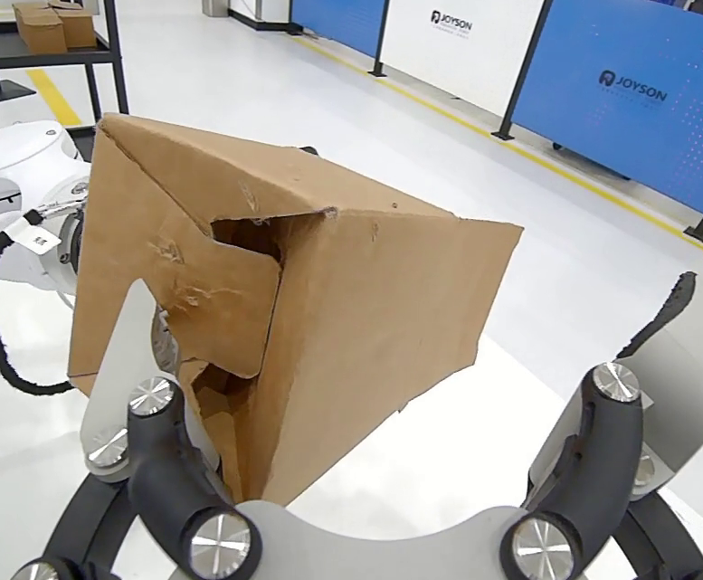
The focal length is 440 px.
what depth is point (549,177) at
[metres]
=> Depth: 2.37 m.
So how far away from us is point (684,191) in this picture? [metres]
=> Somewhere near 2.09 m.
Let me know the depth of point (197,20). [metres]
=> That's 3.67 m.
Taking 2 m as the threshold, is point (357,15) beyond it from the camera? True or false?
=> True
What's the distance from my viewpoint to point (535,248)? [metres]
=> Estimated at 1.80 m.
